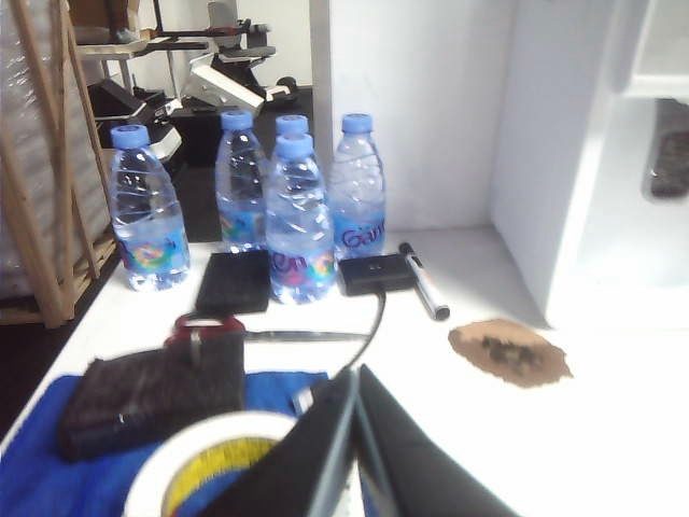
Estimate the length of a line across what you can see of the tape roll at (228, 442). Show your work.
Physical size: about 3.2 cm
Edges: (184, 429), (214, 476)
Size in pixels = sqrt((214 - 184)^2 + (476 - 429)^2) = 56 px
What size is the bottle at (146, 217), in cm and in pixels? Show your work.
Physical size: about 15.9 cm
Edges: (129, 125), (161, 289)
Size in pixels = sqrt((161 - 129)^2 + (289 - 125)^2) = 167 px
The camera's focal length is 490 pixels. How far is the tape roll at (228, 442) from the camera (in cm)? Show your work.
Depth = focal length * physical size / size in pixels = 490 * 3.2 / 56 = 28.0 cm
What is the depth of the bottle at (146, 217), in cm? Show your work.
Depth = focal length * physical size / size in pixels = 490 * 15.9 / 167 = 46.7 cm
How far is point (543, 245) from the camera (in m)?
0.431
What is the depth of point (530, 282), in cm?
46.5
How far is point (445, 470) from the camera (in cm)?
6.3
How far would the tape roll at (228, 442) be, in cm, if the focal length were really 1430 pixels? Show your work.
Depth = focal length * physical size / size in pixels = 1430 * 3.2 / 56 = 81.7 cm
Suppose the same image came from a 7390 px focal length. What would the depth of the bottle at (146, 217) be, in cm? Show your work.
Depth = focal length * physical size / size in pixels = 7390 * 15.9 / 167 = 703.6 cm
